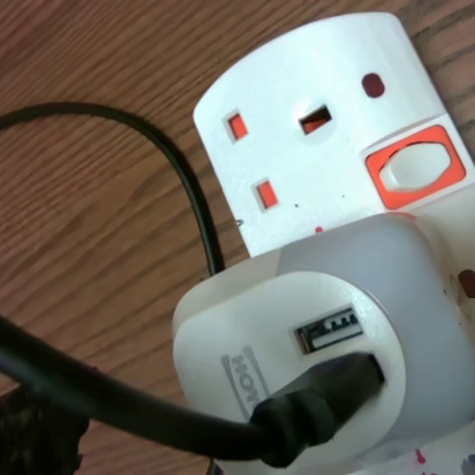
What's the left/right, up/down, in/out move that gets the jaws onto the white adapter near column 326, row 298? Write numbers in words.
right: six millimetres, up: twenty-seven millimetres, back: three millimetres
